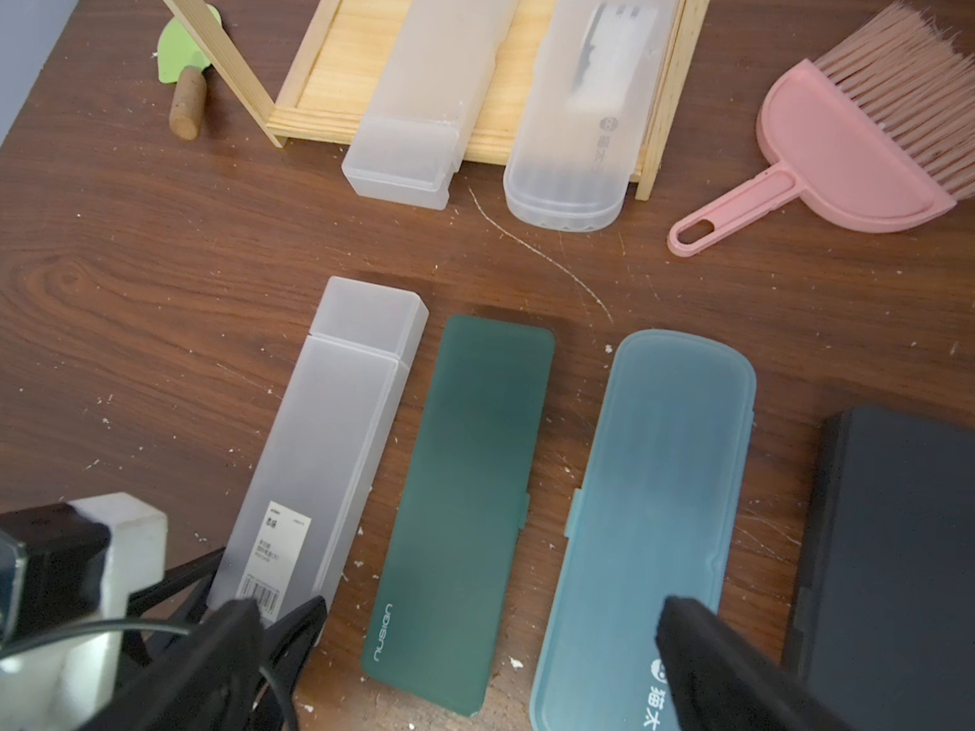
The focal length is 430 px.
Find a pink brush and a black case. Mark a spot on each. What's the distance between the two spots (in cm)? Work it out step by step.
Pink brush: pixel (891, 131), depth ≈ 26.8 cm
Black case: pixel (899, 633), depth ≈ 19.1 cm
Gap across the image ≈ 26.2 cm
Depth gap = 26.8 - 19.1 = 7.7 cm
Straight-line distance = √(gap across the image² + depth gap²) = √(26.2² + 7.7²) = 27.3 cm
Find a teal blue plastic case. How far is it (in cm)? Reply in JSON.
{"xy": [651, 515], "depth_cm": 23.3}
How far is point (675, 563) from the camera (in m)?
0.22
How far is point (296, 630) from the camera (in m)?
0.23
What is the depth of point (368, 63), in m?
0.38
